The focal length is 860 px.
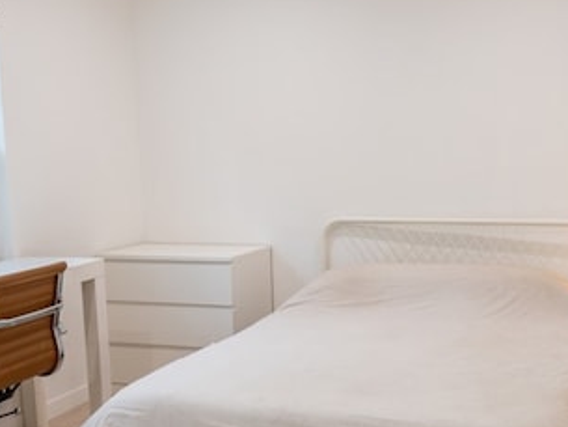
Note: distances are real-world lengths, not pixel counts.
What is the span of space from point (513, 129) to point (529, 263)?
2.21 ft

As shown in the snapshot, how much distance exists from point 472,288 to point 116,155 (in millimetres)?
2134

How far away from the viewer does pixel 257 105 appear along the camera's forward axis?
4760 millimetres

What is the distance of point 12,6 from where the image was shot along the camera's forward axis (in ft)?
13.7

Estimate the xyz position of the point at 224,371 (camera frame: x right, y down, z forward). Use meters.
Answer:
(-0.20, 0.55, 3.02)

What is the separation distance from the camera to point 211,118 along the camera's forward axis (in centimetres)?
489

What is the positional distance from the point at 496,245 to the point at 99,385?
2019 mm

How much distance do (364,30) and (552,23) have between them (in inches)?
38.0

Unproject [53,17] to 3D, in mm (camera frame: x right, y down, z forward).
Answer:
(-1128, -963, 4430)

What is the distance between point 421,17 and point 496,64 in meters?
0.45

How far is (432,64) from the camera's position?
170 inches

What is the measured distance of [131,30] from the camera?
502 centimetres

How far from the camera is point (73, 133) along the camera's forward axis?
4.55 meters

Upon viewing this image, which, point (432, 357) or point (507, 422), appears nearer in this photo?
point (507, 422)

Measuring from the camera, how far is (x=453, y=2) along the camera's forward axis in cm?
425

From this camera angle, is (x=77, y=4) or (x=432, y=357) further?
(x=77, y=4)

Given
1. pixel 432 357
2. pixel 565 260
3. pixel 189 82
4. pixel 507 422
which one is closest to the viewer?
pixel 507 422

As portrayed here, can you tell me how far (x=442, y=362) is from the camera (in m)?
3.09

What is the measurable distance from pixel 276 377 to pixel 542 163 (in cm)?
194

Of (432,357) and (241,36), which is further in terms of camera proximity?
(241,36)

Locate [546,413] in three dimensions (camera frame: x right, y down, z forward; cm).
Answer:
(78, 60, 249)

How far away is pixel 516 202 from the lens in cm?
419

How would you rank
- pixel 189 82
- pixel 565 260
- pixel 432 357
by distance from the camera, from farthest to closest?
1. pixel 189 82
2. pixel 565 260
3. pixel 432 357
